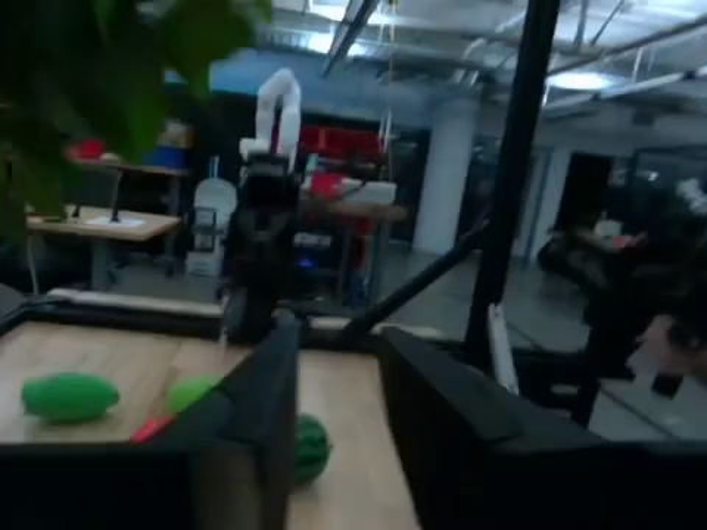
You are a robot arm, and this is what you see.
<question>If a marble started at the fruit at [67, 398] and rolled straight toward the right edge of the photo, would it cross the photo's centre line?
(A) yes
(B) no</question>
<answer>A</answer>
<question>To pan the camera from the fruit at [67, 398] toward the light green toy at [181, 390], which way should it not turn, left or right?
(A) right
(B) left</question>
<answer>B</answer>
